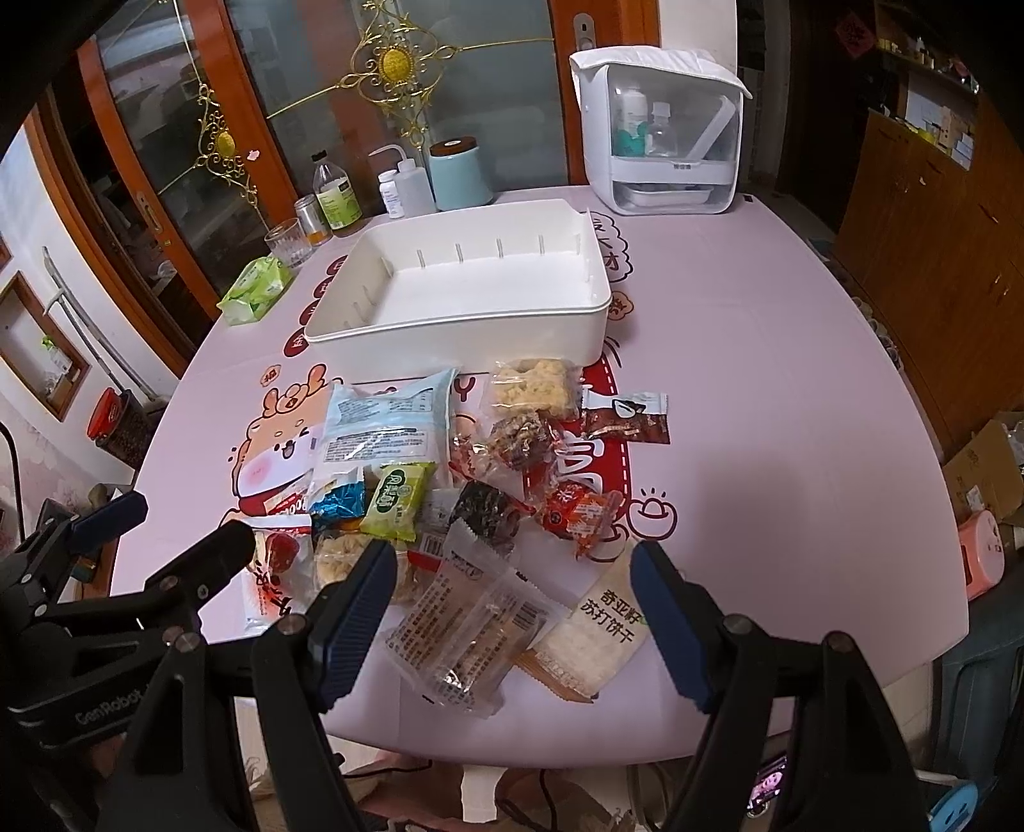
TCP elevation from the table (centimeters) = 17.0
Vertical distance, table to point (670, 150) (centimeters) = 12.5
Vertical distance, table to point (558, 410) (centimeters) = 2.3
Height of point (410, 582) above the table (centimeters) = 2.1
